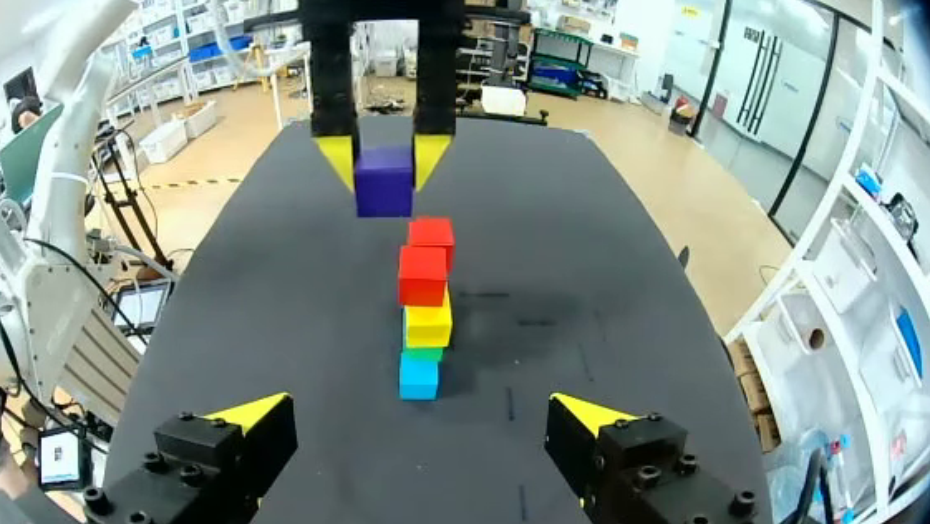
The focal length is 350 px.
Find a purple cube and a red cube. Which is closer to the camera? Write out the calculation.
Purple cube: pixel (383, 171), depth: about 17.1 cm
Red cube: pixel (420, 272), depth: about 22.6 cm
Comparison: 17.1 < 22.6
Closer: purple cube
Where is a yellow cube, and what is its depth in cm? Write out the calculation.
Position in the image: (428, 325)
Opposite edges: (405, 316), (451, 316)
Size in the image = 451 - 405 = 46 px
Physical size: about 3.1 cm
Distance from the camera = focal length * physical size / size in the image = 350 * 3.1 / 46 = 23.6 cm
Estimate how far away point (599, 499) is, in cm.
6.4
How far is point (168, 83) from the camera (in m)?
3.089
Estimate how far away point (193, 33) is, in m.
2.698
